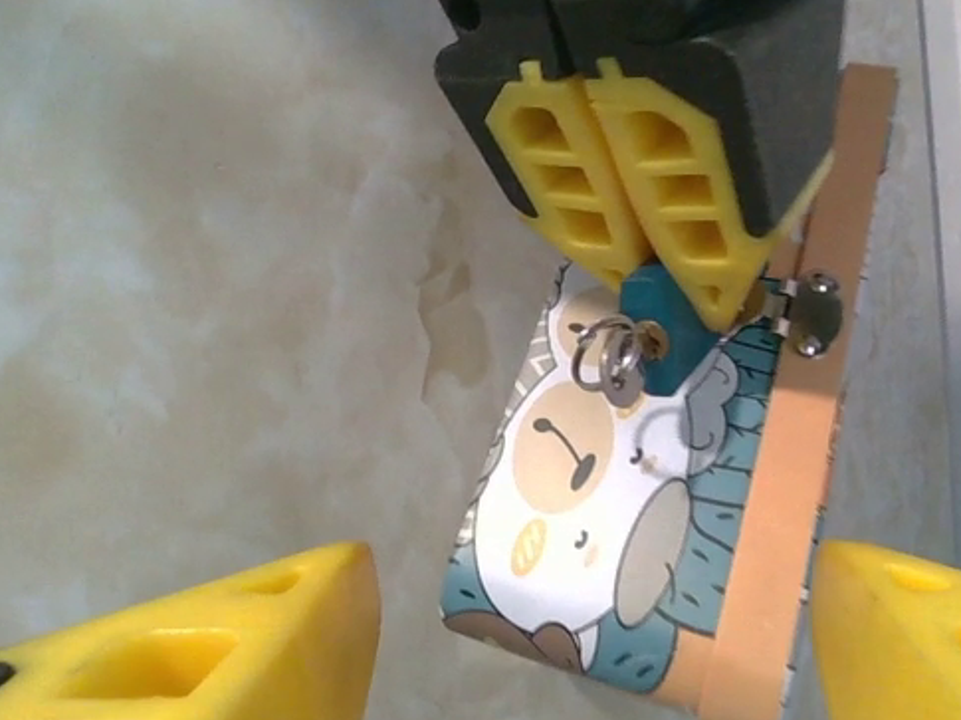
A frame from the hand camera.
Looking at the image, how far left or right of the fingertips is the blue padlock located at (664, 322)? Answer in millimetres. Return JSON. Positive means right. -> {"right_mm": 14}
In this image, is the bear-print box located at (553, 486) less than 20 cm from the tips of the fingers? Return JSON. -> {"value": true}
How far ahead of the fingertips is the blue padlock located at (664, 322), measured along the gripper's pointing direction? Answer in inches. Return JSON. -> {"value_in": 2.4}
